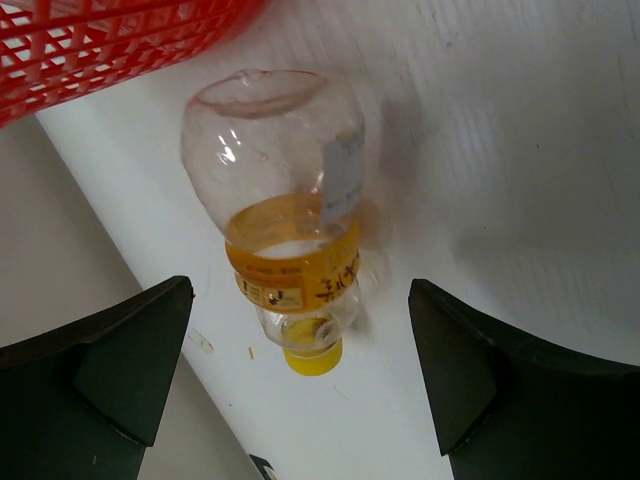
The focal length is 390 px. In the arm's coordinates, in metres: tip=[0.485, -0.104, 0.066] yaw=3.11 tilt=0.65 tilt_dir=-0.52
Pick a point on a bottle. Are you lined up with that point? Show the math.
Bottle: at (283, 259)
Spot straight below the gripper: (298, 287)
Gap right in the image ≈ -0.003 m
Gap up in the image ≈ 0.014 m
Image right, in the arm's axes = (cos(yaw), sin(yaw)) = (cos(3.11), sin(3.11)) = (-1.000, 0.032)
Image up, in the arm's axes = (-sin(yaw), cos(yaw)) = (-0.032, -1.000)
Move = gap right × image right + gap up × image up = -0.003 × (-1.000, 0.032) + 0.014 × (-0.032, -1.000) = (0.003, -0.014) m
Target = tip + move = (0.485, -0.104) + (0.003, -0.014) = (0.488, -0.118) m
Distance to move = √(0.003² + (-0.014)²) = 0.014 m
Lined up (within 0.02 m)? 0.014 < 0.02, so yes
